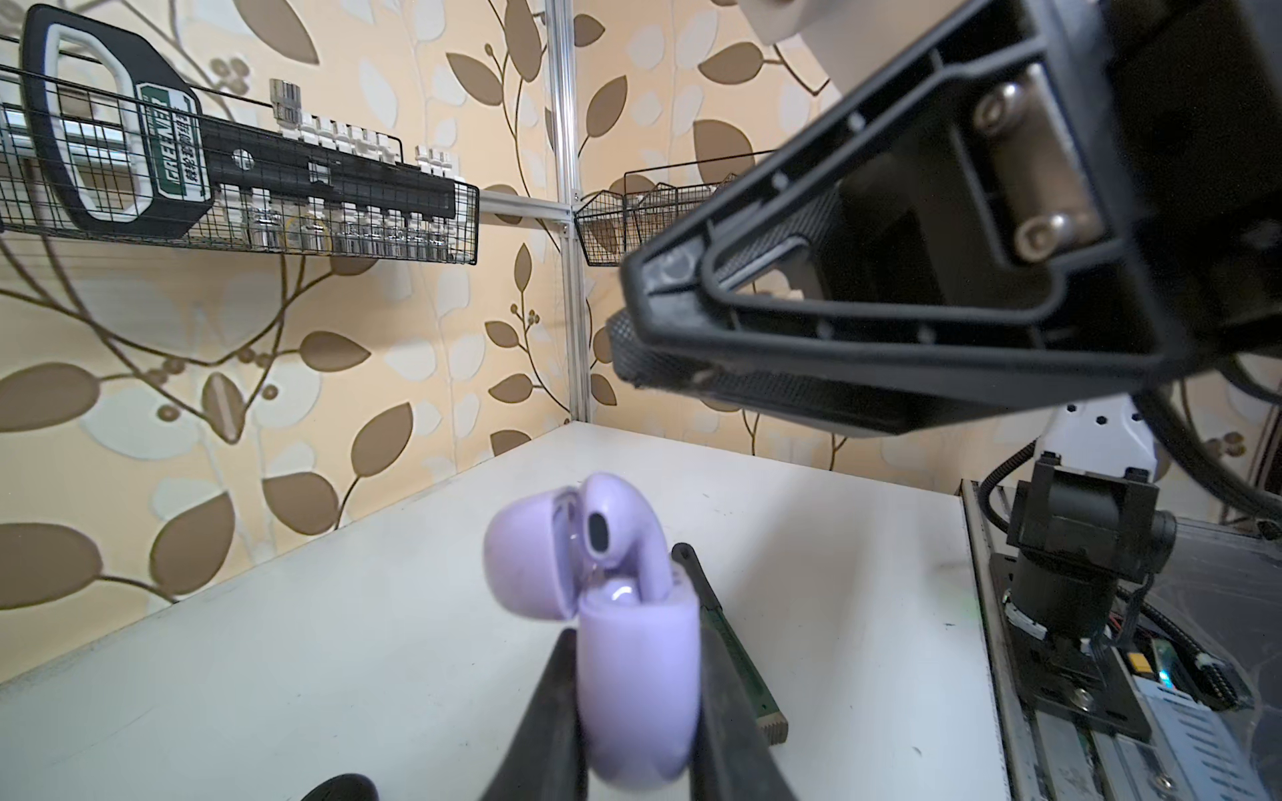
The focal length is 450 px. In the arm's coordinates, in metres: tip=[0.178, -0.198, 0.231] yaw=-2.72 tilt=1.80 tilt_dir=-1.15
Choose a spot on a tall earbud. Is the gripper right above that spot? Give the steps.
Tall earbud: pixel (609, 528)
Going straight down, the gripper lands at: (636, 659)
Gap right in the picture: about -0.003 m
Gap up in the picture: about -0.013 m (measured parallel to the ground, though from here the point appears above the landing spot)
Picture right, in the arm's axes = (cos(yaw), sin(yaw)) = (cos(-2.72), sin(-2.72)) = (-0.912, -0.409)
Picture up, in the arm's axes = (-sin(yaw), cos(yaw)) = (0.409, -0.912)
Move = gap right * picture right + gap up * picture up = -0.003 * (-0.912, -0.409) + (-0.013) * (0.409, -0.912) = (-0.003, 0.013) m
New position = tip + move = (0.178, -0.198) + (-0.003, 0.013) = (0.175, -0.185) m
Length of the move = sqrt((-0.003)^2 + 0.013^2) = 0.013 m
Lined up (within 0.02 m)? 0.013 < 0.02, so yes
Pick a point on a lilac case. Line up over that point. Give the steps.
Lilac case: pixel (635, 692)
Going straight down, the gripper lands at: (636, 659)
Gap right in the picture: about 0.001 m
Gap up in the picture: about -0.028 m
Picture right, in the arm's axes = (cos(yaw), sin(yaw)) = (cos(-2.72), sin(-2.72)) = (-0.912, -0.409)
Picture up, in the arm's axes = (-sin(yaw), cos(yaw)) = (0.409, -0.912)
Move = gap right * picture right + gap up * picture up = 0.001 * (-0.912, -0.409) + (-0.028) * (0.409, -0.912) = (-0.012, 0.025) m
New position = tip + move = (0.178, -0.198) + (-0.012, 0.025) = (0.166, -0.173) m
Length of the move = sqrt((-0.012)^2 + 0.025^2) = 0.028 m
Lined up before the move (within 0.02 m)? 0.028 >= 0.02, so no
